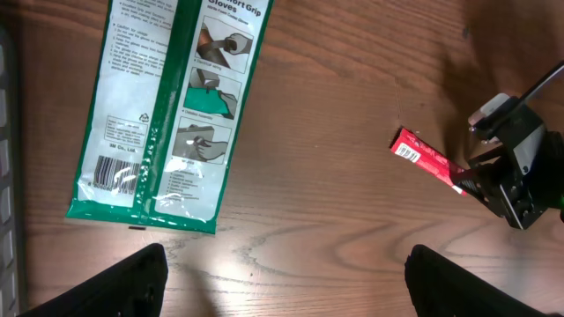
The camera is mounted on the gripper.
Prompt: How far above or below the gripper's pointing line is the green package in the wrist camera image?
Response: up: 7 mm

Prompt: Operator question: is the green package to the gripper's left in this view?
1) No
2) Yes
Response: 2

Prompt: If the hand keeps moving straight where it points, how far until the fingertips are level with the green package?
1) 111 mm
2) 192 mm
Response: 2

